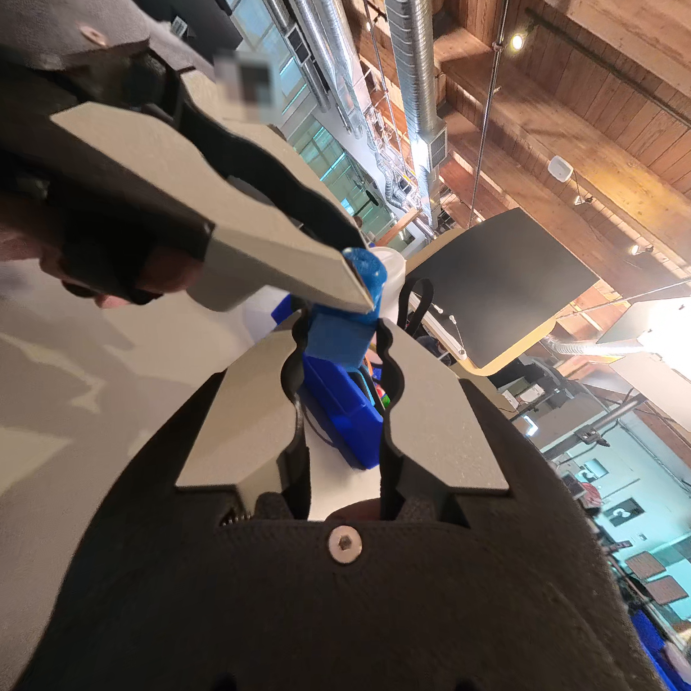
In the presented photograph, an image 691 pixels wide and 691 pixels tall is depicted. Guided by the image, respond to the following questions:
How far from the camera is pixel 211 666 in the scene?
3.8 centimetres

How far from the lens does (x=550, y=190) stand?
3.993 meters

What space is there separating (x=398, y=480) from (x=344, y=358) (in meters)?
0.076

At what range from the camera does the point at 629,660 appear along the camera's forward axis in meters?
0.042

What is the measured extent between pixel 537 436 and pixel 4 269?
5.712 metres

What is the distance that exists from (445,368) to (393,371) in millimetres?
18

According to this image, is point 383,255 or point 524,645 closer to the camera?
point 524,645

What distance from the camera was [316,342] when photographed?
13.7cm

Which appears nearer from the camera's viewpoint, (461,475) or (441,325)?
(461,475)

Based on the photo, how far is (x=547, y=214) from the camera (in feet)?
13.125

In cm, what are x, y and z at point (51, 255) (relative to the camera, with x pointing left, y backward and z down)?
(11.2, -11.0, -3.4)

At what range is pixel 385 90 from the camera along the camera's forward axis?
464.7cm

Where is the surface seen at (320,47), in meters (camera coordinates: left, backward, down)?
(0.424, -4.840, -4.978)

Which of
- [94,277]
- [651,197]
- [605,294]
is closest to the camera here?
[94,277]

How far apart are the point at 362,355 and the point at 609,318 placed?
5988 mm

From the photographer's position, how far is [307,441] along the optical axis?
259mm

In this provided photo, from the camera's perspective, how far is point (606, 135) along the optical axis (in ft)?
9.186

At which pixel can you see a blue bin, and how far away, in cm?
(345, 411), 28.9 cm
